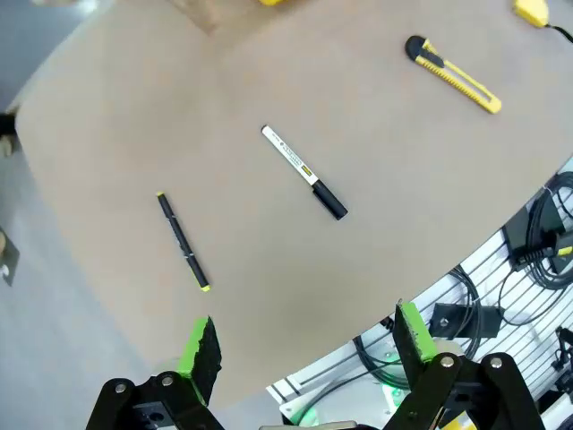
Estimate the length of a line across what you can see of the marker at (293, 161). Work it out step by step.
Real span ≈ 13.7 cm
Opposite edges: (263, 127), (343, 216)
Span in the image = √((343 − 263)² + (216 − 127)²) = 120 px
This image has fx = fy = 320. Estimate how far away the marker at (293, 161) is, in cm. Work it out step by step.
Distance = focal length × real span / span in the image = 320 × 13.7 / 120 = 36.5 cm
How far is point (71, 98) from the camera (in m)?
0.39
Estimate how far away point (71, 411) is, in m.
1.50
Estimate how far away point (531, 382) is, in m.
0.51
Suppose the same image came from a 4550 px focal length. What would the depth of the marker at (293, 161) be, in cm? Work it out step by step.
Distance = focal length × real span / span in the image = 4550 × 13.7 / 120 = 519.5 cm
